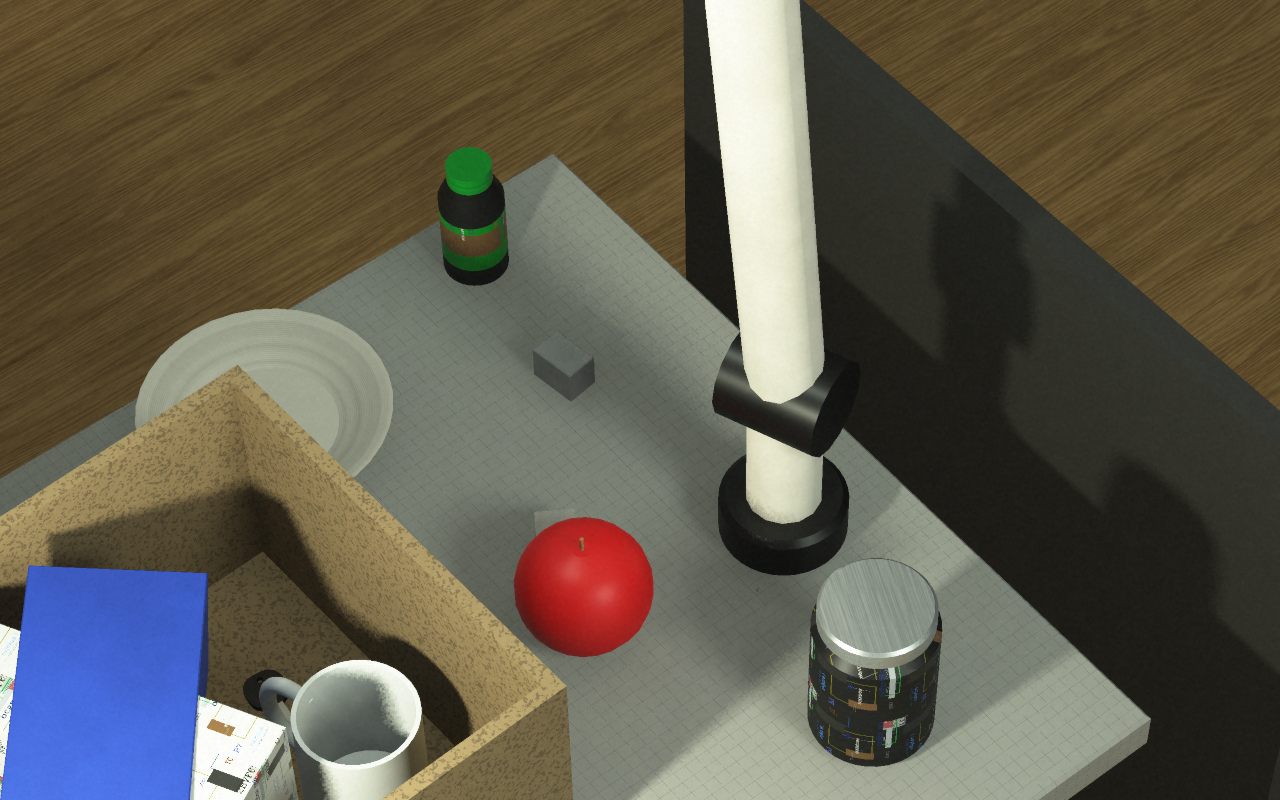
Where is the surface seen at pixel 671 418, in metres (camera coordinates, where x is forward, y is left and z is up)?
(2.245, -0.020, -0.012)

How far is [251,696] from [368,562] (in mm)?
136

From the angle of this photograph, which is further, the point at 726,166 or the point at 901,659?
the point at 901,659

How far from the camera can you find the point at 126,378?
3076mm

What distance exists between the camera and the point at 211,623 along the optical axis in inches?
84.58

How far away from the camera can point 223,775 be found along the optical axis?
1.90 m

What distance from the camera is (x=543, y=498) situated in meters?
2.21

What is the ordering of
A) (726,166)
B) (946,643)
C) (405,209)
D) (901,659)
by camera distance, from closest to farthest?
(726,166), (901,659), (946,643), (405,209)

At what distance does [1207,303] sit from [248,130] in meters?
0.89

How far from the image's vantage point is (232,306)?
10.251ft

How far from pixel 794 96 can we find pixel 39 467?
0.65 m

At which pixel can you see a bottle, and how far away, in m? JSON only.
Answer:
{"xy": [472, 219], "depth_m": 2.265}

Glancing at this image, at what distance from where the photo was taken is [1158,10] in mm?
3333

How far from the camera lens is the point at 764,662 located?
212.8 centimetres

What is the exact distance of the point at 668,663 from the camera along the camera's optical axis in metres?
2.13

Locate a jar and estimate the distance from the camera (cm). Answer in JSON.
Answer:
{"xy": [874, 662], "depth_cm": 199.3}

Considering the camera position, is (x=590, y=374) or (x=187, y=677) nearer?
(x=187, y=677)

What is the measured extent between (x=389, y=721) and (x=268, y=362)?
31.7cm

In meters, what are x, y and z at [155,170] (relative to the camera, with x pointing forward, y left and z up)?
(3.227, 0.444, 0.210)
